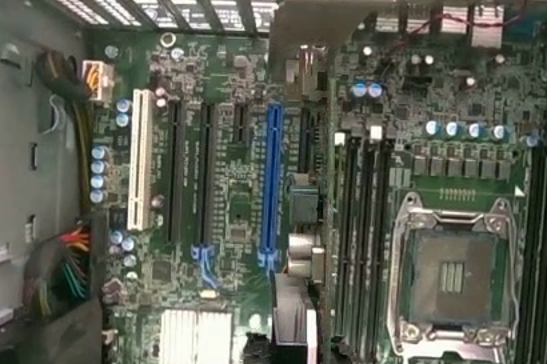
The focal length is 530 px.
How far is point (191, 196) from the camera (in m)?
0.33
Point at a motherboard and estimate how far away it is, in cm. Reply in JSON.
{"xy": [430, 160], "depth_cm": 32.2}
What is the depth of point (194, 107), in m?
0.33
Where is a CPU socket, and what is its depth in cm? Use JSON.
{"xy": [451, 292], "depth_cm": 32.7}
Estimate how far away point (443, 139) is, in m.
0.33
